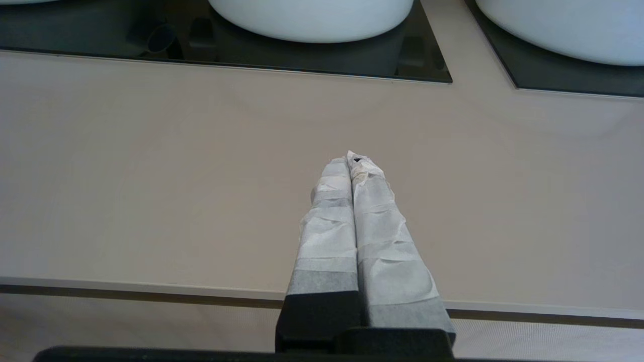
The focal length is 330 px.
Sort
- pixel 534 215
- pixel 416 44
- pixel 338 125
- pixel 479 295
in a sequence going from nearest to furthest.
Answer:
pixel 479 295 → pixel 534 215 → pixel 338 125 → pixel 416 44

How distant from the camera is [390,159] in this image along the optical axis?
1.019 feet

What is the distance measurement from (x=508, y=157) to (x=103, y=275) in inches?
14.40

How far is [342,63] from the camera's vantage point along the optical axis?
0.398 meters

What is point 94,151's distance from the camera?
301mm

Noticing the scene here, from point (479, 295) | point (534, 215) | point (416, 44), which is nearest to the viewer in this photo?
point (479, 295)

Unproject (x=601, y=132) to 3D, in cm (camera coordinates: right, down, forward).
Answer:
(30.1, -5.3, 34.7)

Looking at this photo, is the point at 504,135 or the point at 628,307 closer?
the point at 628,307

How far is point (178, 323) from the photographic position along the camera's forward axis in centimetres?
23.9

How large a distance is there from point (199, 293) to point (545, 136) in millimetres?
365

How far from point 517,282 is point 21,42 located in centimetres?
59.3

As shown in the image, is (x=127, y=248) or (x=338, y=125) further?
(x=338, y=125)

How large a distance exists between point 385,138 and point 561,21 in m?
0.274

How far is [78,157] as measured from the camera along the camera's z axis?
0.296 metres

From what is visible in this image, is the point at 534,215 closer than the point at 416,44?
Yes

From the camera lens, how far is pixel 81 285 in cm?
22.8

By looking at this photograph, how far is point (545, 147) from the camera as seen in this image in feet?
1.085

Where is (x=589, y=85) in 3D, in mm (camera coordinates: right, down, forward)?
(325, -118, 392)

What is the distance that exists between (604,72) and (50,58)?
68.3cm

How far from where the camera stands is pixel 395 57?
0.411 m

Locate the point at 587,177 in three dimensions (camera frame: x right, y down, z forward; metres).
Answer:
(0.254, -0.005, 0.309)

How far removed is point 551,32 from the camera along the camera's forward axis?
1.317ft

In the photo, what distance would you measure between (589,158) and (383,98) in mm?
217
